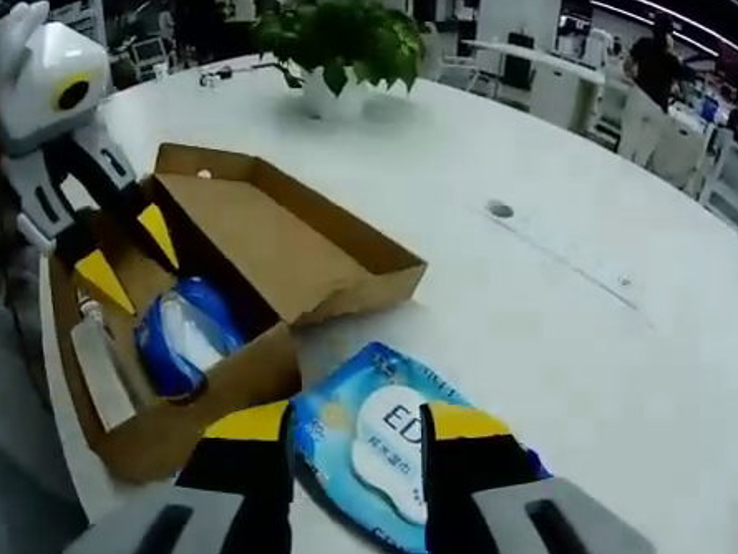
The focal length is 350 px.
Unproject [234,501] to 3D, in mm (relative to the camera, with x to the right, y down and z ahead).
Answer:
(-27, 47, 58)

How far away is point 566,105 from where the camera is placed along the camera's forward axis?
7.724 ft

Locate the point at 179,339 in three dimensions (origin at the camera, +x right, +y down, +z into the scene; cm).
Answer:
(-14.1, 4.9, 23.3)

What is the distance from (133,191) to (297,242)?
17.6 cm

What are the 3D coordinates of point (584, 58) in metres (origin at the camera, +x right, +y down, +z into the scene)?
(3.141, -3.033, 3.566)

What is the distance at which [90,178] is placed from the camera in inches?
6.89

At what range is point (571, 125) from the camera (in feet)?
8.100

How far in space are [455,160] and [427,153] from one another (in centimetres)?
5.3

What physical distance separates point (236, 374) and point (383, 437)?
10.3cm

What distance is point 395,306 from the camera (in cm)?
34.5

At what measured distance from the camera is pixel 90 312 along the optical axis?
271 millimetres

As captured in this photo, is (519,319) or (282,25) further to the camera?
(282,25)

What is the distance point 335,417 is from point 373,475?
48 millimetres

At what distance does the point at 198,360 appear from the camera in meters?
0.223

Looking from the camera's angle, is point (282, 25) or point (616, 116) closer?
point (282, 25)

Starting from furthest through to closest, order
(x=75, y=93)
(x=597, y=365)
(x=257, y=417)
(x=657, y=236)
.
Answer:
1. (x=657, y=236)
2. (x=597, y=365)
3. (x=75, y=93)
4. (x=257, y=417)

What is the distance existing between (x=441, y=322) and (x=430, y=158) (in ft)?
1.189

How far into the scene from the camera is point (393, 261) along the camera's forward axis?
34.1 centimetres

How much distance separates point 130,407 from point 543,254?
461 mm

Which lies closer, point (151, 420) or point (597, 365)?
point (151, 420)

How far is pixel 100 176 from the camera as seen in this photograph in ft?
0.574

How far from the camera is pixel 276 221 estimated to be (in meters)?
0.375

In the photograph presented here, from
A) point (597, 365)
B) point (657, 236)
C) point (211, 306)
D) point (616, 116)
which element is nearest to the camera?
point (211, 306)
